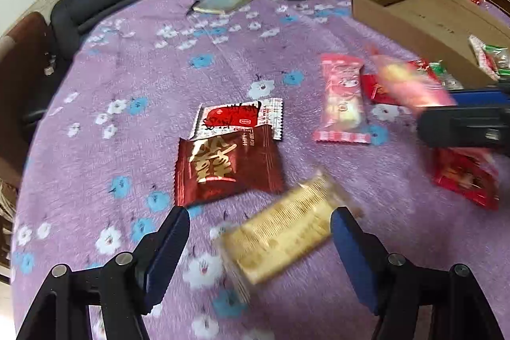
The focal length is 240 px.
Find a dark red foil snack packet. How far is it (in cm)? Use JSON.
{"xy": [222, 165], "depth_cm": 15.6}
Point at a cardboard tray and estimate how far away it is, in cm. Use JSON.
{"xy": [414, 11], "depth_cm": 26.5}
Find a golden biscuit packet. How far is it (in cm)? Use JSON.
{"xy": [293, 226], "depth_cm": 13.6}
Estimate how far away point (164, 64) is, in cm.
27.4
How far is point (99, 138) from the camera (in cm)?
21.9
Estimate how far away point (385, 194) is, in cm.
14.5
